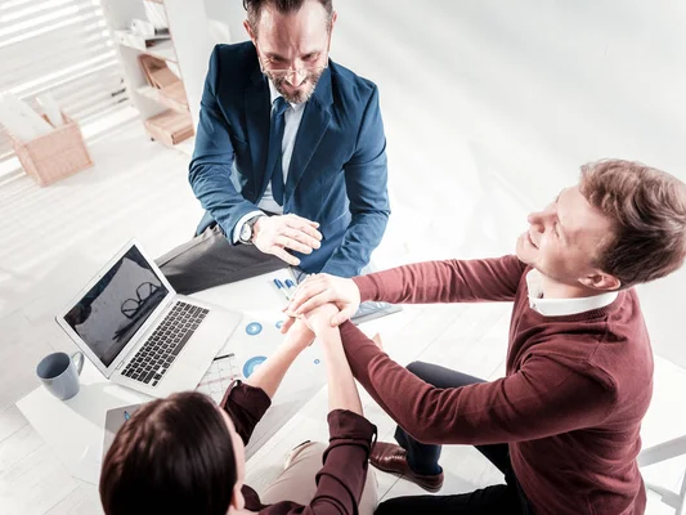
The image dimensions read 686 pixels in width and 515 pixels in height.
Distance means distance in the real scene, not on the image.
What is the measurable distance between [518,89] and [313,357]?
4.19ft

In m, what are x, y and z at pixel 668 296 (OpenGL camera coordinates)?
(1.35, -0.16, -2.12)

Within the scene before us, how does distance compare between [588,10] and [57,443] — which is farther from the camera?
[588,10]

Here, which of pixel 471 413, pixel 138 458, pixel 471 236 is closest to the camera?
pixel 138 458

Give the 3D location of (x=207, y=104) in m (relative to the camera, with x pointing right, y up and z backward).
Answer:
(-0.46, 0.52, -1.68)

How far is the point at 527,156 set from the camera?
2057mm

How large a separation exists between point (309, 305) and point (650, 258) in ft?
2.59

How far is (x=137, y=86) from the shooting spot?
3.63 meters

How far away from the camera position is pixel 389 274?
1.48m

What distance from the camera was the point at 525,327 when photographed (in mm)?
1206

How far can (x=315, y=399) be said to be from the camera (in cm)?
216

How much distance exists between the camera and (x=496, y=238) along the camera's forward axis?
2.42 metres

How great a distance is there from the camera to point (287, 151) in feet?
5.53

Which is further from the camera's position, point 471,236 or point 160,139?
point 160,139

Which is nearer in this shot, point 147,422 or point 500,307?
point 147,422

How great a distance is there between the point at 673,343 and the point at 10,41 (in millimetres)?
4308

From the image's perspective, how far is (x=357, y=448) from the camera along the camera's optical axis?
3.53 feet

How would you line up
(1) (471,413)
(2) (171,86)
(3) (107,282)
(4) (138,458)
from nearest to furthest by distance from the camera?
(4) (138,458) < (1) (471,413) < (3) (107,282) < (2) (171,86)

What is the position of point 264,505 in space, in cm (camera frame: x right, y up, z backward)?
(-18, -57, -115)

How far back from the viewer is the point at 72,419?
1290mm

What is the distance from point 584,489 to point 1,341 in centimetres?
259

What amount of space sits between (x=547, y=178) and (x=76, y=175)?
3209mm

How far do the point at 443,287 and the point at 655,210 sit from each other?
2.07ft
